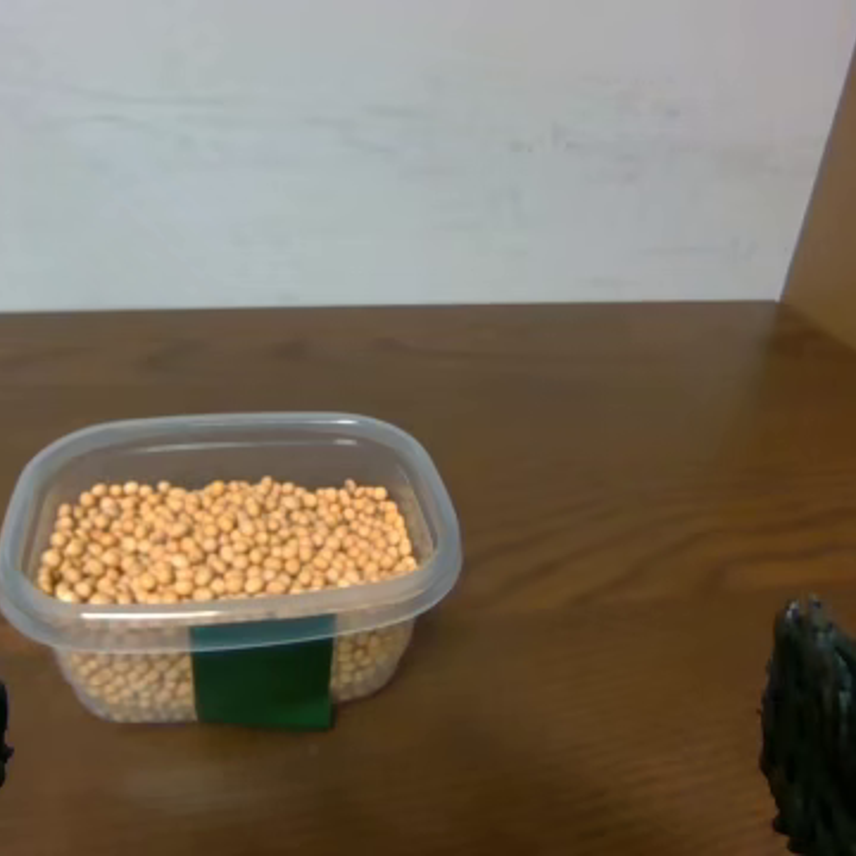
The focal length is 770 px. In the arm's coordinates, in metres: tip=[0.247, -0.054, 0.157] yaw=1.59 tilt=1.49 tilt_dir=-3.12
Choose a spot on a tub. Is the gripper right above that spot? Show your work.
Tub: at (93, 624)
Spot straight below the gripper: below the image
Error right in the image ≈ -0.081 m
Error up in the image ≈ 0.108 m
Image right, in the arm's axes = (cos(yaw), sin(yaw)) = (cos(1.59), sin(1.59)) = (-0.019, 1.000)
Image up, in the arm's axes = (-sin(yaw), cos(yaw)) = (-1.000, -0.019)
Move = error right × image right + error up × image up = -0.081 × (-0.019, 1.000) + 0.108 × (-1.000, -0.019) = (-0.106, -0.083) m
Goal = tip + move = (0.247, -0.054) + (-0.106, -0.083) = (0.141, -0.137) m
Length of the move = √((-0.106)² + (-0.083)²) = 0.135 m
Lined up (within 0.02 m)? 0.135 ≥ 0.02, so no
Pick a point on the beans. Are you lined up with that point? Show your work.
Beans: at (229, 540)
Spot straight below the gripper: below the image
Error right in the image ≈ -0.048 m
Error up in the image ≈ 0.156 m
Image right, in the arm's axes = (cos(yaw), sin(yaw)) = (cos(1.59), sin(1.59)) = (-0.019, 1.000)
Image up, in the arm's axes = (-sin(yaw), cos(yaw)) = (-1.000, -0.019)
Move = error right × image right + error up × image up = -0.048 × (-0.019, 1.000) + 0.156 × (-1.000, -0.019) = (-0.155, -0.051) m
Goal = tip + move = (0.247, -0.054) + (-0.155, -0.051) = (0.092, -0.105) m
Length of the move = √((-0.155)² + (-0.051)²) = 0.163 m
Lined up (within 0.02 m)? 0.163 ≥ 0.02, so no
